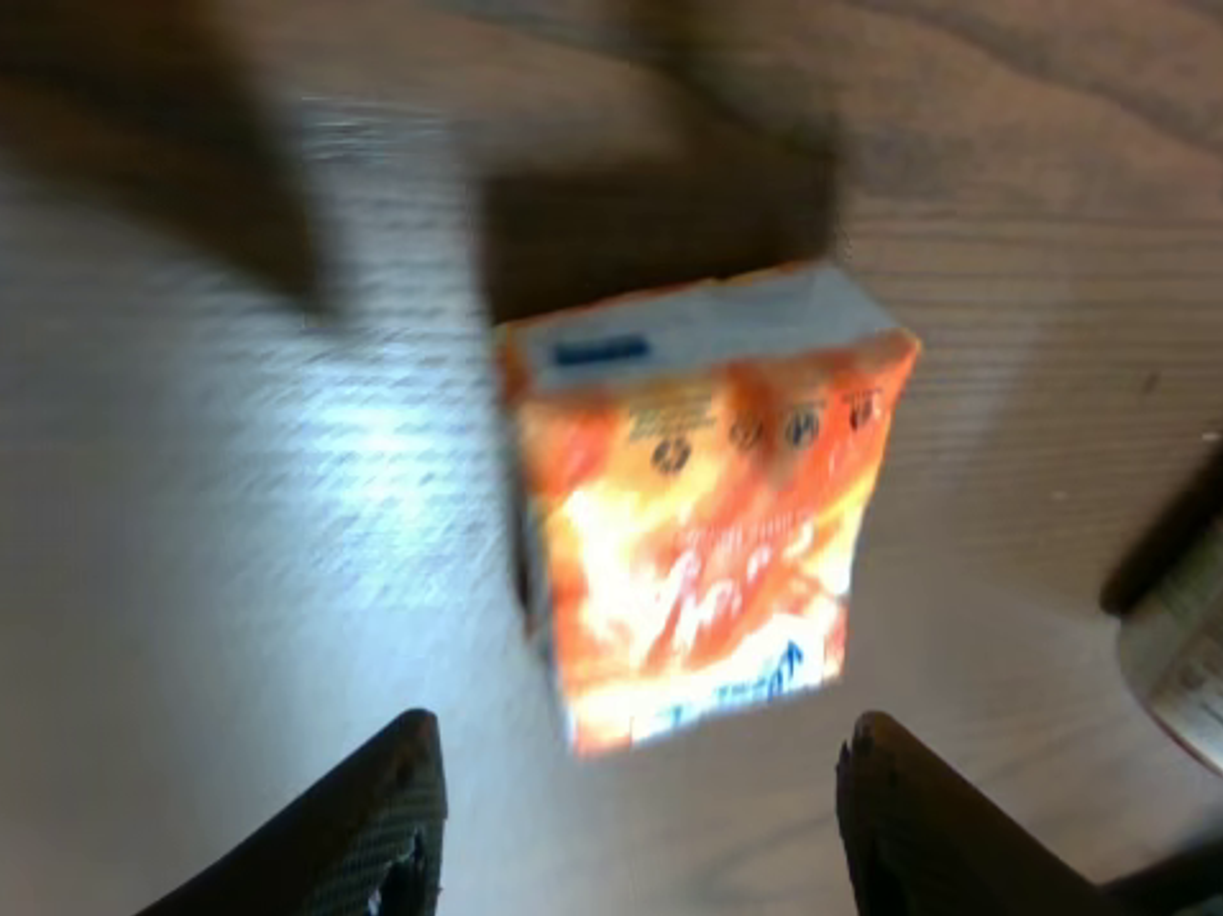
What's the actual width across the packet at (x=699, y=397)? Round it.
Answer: 0.05 m wide.
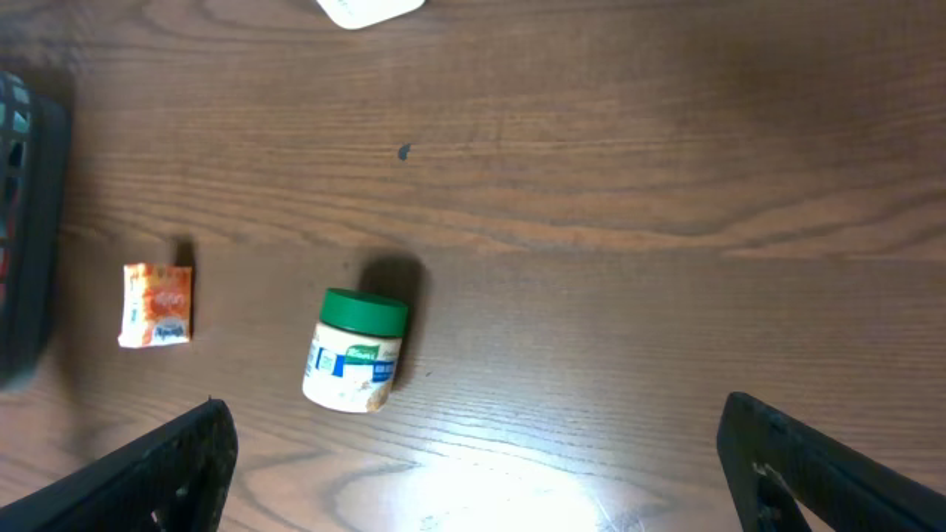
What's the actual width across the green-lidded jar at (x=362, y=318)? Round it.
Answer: 0.06 m wide.
